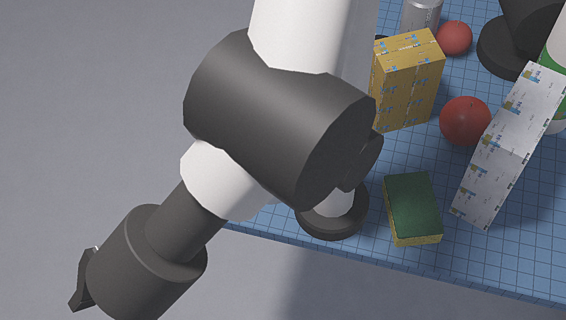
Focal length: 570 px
Prompt: Give me the range from the camera to the sponge seen at (412, 209). Report lengths in meters.
Response: 0.844 m

Prompt: How far do you reckon the box seen at (508, 144) is from the sponge seen at (412, 209) in meters?
Response: 0.190 m

Prompt: How far is the surface at (400, 222) located from the surface at (464, 193) in meters?
Response: 0.098 m

Prompt: Tell me the depth offset from the surface at (295, 311) to the surface at (61, 79). Report lengths in meters.
Response: 0.479 m

Prompt: How far into the scene is the surface at (468, 207), counting from the camera in meters?
Response: 0.838 m

Prompt: From where this photo was taken, how far away is the box seen at (508, 144) in meters?
Response: 0.702 m

